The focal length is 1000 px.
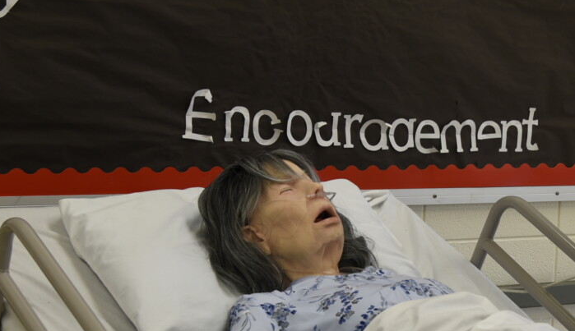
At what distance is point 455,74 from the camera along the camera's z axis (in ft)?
8.63

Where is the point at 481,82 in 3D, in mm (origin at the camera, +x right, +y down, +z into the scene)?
(517, -222, 2660)

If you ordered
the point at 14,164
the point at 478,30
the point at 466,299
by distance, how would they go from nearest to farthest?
the point at 466,299, the point at 14,164, the point at 478,30

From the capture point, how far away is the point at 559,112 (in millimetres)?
2759

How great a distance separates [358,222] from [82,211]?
577 millimetres

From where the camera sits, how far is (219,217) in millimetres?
1982

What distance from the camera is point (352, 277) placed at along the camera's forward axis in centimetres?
189

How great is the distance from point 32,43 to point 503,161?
49.2 inches

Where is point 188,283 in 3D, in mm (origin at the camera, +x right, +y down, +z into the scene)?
(-185, 223, 1902)

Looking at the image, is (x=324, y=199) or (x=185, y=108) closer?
(x=324, y=199)

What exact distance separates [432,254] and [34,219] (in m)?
0.86

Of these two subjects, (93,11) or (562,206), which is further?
(562,206)

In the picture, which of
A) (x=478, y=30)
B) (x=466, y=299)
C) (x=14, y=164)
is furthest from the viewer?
(x=478, y=30)

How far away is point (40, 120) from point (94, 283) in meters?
0.47

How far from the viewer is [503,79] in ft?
8.79

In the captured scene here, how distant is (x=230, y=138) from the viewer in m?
2.43

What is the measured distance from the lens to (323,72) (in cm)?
249

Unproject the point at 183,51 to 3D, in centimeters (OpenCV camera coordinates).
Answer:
(-24, -26, 237)

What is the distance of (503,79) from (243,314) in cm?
123

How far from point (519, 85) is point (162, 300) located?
1.30 metres

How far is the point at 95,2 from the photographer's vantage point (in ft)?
7.54

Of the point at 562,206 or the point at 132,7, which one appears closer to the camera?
the point at 132,7

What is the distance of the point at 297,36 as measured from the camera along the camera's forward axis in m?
2.46
